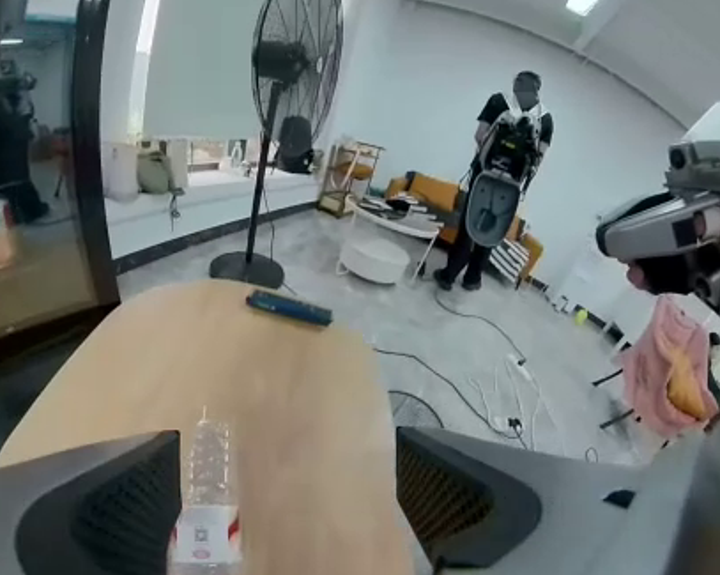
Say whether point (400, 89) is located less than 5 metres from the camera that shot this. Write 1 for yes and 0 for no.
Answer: 1
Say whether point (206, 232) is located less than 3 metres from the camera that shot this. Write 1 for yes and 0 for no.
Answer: 1
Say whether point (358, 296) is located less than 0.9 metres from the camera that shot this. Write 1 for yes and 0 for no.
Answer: 0
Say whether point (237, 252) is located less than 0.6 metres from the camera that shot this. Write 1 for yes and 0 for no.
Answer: 0
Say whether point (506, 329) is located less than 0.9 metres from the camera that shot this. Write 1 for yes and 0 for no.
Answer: 0
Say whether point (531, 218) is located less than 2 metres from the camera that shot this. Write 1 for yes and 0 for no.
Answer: 0
